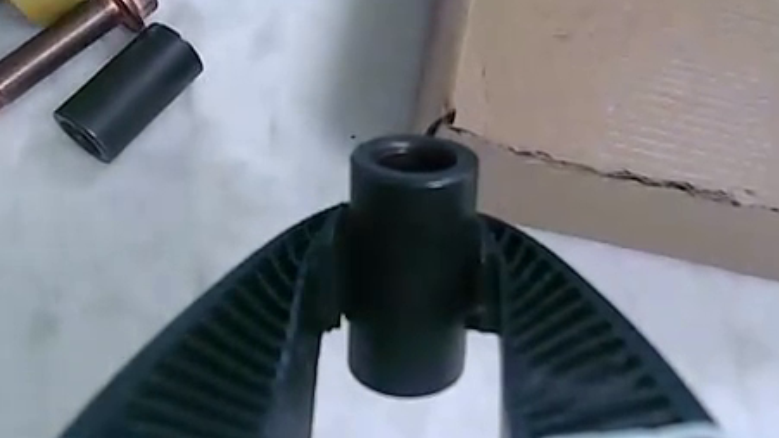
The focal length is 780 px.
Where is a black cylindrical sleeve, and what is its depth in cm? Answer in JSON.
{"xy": [413, 200], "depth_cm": 11.6}
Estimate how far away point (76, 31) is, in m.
0.20
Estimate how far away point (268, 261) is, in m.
0.12
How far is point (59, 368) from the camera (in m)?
0.18
